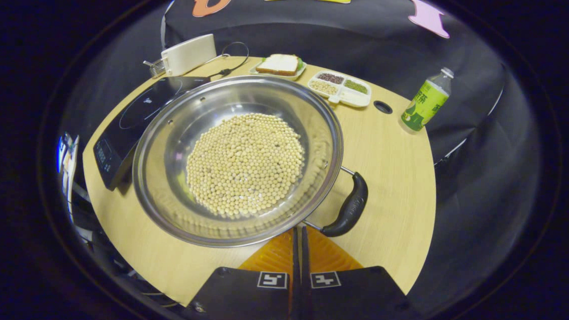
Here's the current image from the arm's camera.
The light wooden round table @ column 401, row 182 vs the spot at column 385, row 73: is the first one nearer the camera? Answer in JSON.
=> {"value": true}
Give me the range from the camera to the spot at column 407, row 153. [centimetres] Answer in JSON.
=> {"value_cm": 26.6}
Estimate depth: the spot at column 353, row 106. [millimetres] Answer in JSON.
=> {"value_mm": 344}
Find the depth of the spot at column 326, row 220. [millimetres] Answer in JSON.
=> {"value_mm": 194}
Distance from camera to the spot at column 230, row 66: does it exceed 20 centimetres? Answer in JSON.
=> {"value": true}
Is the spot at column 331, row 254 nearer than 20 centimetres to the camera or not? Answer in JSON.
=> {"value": true}
